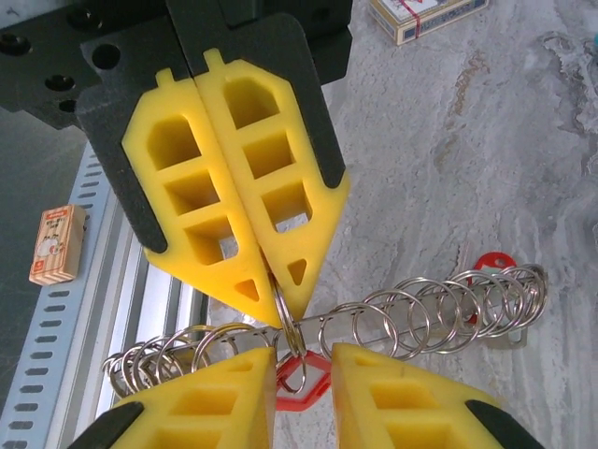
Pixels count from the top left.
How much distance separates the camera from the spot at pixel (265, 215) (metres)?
0.086 m or so.
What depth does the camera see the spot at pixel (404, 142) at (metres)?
It's 0.274 m away.
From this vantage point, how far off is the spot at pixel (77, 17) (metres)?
Roughly 0.080 m.
